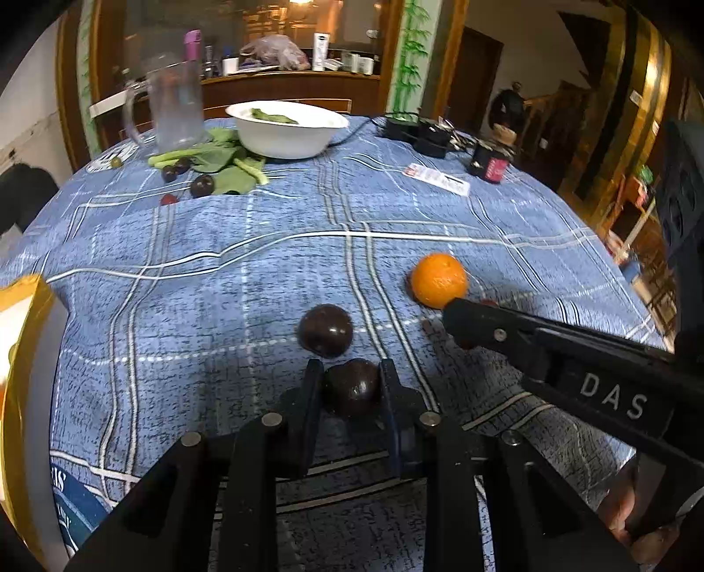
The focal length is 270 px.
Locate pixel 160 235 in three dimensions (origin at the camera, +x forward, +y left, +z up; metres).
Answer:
(0.176, 0.153, 0.049)

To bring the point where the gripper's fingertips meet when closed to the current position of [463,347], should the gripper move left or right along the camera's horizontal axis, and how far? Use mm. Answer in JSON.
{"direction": "right", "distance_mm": 64}

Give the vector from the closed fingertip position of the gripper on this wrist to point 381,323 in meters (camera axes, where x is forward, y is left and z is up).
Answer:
(0.025, -0.018, 0.019)

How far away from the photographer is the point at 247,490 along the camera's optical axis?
0.047m

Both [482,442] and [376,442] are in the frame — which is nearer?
[482,442]

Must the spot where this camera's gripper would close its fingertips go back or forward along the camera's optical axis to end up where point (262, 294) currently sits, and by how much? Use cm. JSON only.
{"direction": "forward", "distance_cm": 2.4}

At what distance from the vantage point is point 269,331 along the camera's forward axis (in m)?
0.141

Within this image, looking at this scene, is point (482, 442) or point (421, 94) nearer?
point (482, 442)

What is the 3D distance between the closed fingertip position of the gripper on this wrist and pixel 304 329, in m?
0.029

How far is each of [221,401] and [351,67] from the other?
3.568ft

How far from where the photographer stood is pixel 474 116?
11.393 ft

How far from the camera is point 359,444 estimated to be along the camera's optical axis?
10.9 centimetres

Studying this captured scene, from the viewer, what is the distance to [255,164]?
26.9 centimetres

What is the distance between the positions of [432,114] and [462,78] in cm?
356.7

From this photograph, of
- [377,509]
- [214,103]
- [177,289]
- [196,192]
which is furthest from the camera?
[214,103]

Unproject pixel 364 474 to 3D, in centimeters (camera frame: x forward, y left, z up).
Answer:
(9.9, -0.6, -7.7)

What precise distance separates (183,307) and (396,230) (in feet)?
0.536

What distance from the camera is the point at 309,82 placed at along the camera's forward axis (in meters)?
0.738

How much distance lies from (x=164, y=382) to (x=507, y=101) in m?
3.475

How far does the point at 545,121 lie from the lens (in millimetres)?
2031

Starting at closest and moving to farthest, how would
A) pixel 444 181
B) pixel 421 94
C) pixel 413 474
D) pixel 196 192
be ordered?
pixel 413 474
pixel 196 192
pixel 444 181
pixel 421 94

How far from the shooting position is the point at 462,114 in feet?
11.393

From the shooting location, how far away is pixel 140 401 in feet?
0.330

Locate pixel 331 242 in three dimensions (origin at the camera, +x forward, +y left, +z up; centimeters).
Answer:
(17.9, 1.3, 3.6)

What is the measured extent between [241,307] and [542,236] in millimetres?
324

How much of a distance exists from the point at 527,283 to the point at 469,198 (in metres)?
0.137
